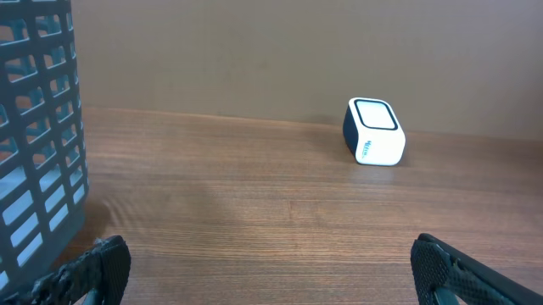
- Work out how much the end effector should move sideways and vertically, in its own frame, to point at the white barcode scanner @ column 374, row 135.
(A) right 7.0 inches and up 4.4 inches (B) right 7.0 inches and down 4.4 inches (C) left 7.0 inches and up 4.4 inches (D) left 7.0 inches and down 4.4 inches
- (B)
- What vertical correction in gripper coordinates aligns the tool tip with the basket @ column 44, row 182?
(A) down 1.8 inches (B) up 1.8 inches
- (A)
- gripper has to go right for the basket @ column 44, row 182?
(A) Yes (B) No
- (B)
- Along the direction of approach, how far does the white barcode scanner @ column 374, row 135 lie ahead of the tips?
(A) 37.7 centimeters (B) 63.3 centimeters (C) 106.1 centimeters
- (A)
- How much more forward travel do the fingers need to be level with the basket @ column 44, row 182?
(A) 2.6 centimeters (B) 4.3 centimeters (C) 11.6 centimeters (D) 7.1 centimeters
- (C)
